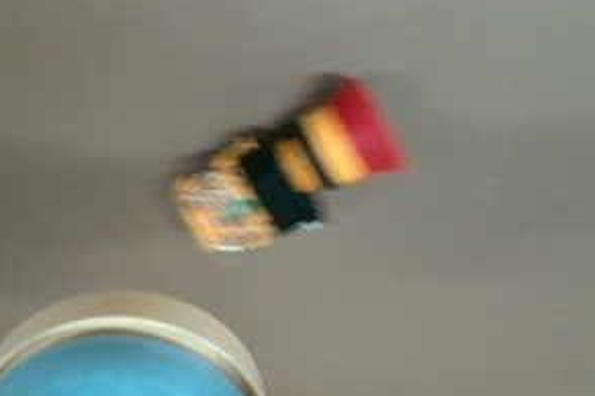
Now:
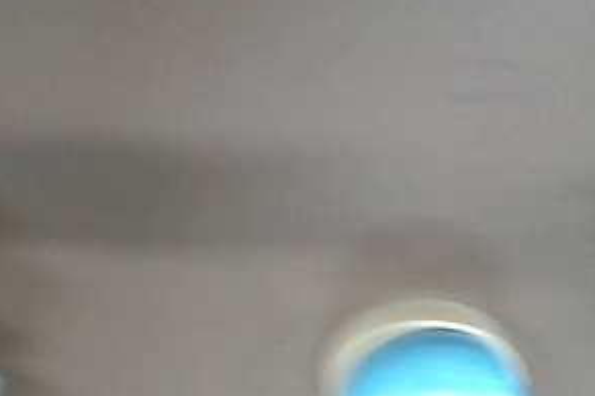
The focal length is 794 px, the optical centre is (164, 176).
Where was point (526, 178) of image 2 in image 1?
out of view
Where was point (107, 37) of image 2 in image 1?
[565, 323]
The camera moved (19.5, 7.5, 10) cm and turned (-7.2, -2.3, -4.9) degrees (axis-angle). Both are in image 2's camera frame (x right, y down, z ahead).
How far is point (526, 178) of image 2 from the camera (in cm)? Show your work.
Match in image 1: out of view, so can't triangulate
Depth ~ 24.1 cm
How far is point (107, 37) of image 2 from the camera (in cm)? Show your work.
Match in image 1: (565, 323)
Lens distortion: small
With the camera's turn undone = (565, 323) rotated by (7.2, 2.3, 4.9) degrees = (588, 259)
Shift in x = 588 - 107 = 481 px
Pixels from centre = 588 - 164 = 424 px
Depth = (focal length * move right - pixels from centre * move ahead) / shift = (794 * 19.5 - 424 * 10) / 481 = (15483 - 4240) / 481 = 11243 / 481 = 23.4 cm
